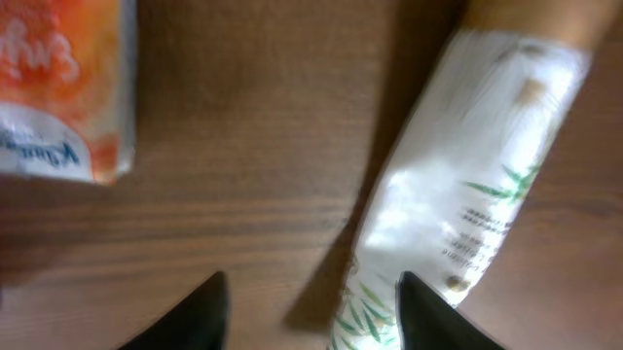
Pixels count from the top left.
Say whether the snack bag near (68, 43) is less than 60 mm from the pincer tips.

no

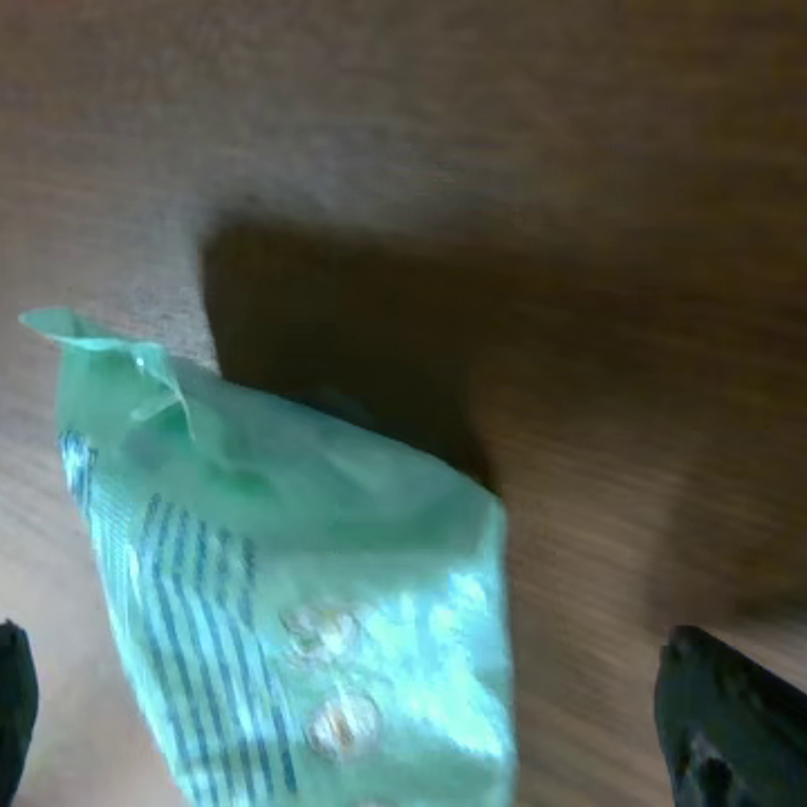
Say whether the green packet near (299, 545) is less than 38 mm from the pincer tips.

yes

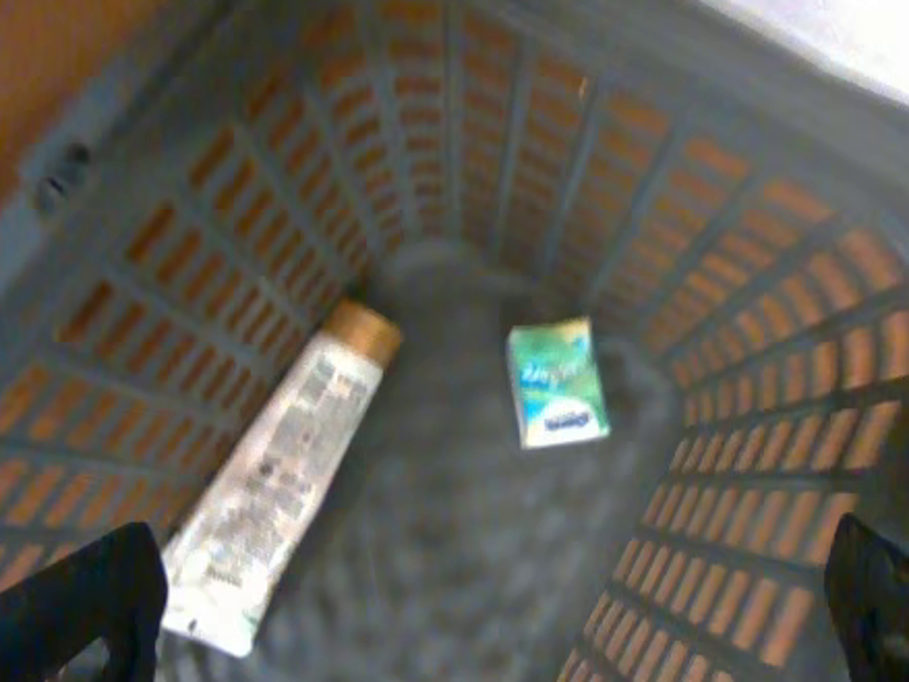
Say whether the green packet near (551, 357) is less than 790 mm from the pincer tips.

yes

